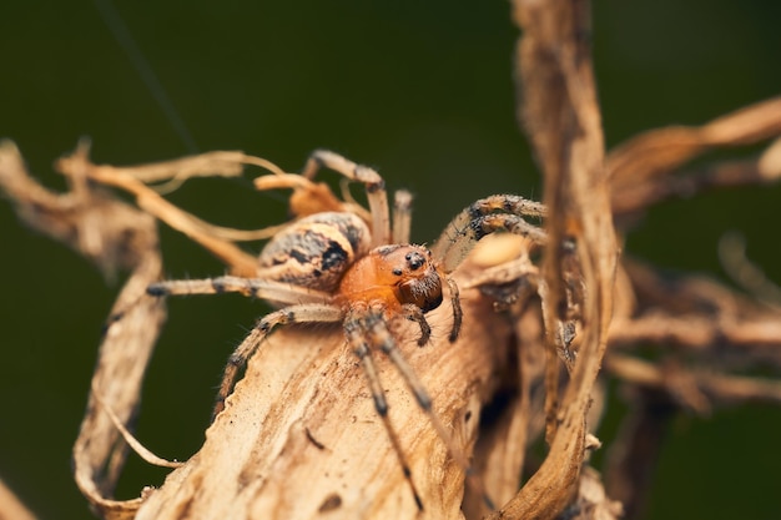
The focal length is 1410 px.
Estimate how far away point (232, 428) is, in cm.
6.7
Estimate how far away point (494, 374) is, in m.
0.074
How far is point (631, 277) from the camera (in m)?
0.089
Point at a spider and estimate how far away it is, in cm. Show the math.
Position in the image: (357, 273)
Edge pixels: (147, 292), (544, 240)
Size in pixels = sqrt((544 - 147)**2 + (292 - 240)**2) = 400 px
Real size ~ 2.4 cm
Depth = focal length * real size / size in pixels = 1410 * 2.4 / 400 = 8.5 cm
